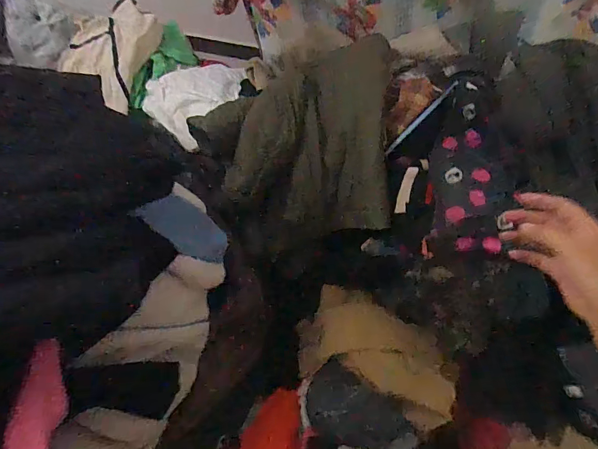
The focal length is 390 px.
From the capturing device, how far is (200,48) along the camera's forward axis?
214.1 centimetres

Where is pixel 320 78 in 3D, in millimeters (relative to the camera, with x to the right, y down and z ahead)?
(68, -447, 1189)

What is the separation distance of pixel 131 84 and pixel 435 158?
39.12 inches

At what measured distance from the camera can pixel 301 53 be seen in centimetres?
128.4

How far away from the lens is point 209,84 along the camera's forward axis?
1.24 m

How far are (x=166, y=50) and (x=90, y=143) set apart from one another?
0.98 meters

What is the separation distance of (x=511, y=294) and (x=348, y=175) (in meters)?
0.55

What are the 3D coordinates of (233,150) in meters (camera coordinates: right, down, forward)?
(-0.189, -0.214, 1.139)

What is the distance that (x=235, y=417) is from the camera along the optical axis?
1.22m

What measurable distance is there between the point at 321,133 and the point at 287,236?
349mm

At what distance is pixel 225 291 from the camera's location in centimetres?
127.2

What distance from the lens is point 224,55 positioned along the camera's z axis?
2173 mm

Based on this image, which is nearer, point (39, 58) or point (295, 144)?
point (295, 144)

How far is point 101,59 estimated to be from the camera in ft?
4.30

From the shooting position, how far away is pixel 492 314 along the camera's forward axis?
3.355ft

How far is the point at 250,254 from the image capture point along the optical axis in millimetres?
1260

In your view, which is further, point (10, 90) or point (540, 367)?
point (540, 367)

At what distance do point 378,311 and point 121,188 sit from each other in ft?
3.12

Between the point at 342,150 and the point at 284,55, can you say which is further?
the point at 284,55

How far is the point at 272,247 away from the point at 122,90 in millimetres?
711

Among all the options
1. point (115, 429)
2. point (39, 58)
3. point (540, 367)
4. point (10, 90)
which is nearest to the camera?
point (10, 90)

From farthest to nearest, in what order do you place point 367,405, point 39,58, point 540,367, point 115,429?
point 39,58
point 367,405
point 540,367
point 115,429

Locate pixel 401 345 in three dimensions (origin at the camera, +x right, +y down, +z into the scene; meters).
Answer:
(0.345, 0.405, 1.284)
